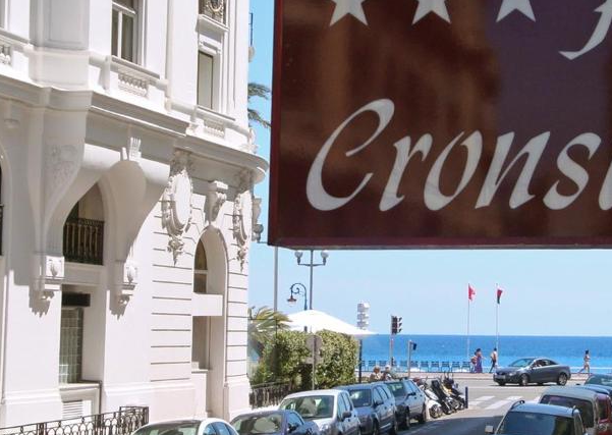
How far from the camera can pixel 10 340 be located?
90.7 ft

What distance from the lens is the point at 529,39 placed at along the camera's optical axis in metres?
5.12

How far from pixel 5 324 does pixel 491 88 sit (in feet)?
77.7

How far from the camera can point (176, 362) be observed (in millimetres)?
34786

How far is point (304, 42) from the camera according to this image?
530cm

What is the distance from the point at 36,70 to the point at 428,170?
2455 cm

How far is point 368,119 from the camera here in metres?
5.22

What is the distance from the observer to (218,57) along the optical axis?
37.5 meters

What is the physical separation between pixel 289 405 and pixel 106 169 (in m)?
7.14

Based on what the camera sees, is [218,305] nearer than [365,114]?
No

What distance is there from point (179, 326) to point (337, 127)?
98.8 ft

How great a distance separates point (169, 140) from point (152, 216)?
2160 mm

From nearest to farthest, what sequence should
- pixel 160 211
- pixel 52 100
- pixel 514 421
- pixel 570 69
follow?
pixel 570 69 → pixel 514 421 → pixel 52 100 → pixel 160 211

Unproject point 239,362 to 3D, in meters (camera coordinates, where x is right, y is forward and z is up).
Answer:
(-2.01, 39.05, -4.40)

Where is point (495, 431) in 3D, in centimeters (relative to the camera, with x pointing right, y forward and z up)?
(356, 2388, -402)

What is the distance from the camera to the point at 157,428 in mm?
22650

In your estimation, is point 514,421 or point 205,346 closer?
point 514,421

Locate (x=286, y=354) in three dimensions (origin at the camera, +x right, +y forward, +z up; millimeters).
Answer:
(-676, 44863, -4774)

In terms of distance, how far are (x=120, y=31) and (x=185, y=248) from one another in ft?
21.3

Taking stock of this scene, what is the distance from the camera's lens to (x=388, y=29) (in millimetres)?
5265

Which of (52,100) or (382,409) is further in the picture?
(382,409)

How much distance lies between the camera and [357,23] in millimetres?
5295

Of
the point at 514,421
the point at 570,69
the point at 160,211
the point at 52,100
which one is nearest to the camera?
the point at 570,69
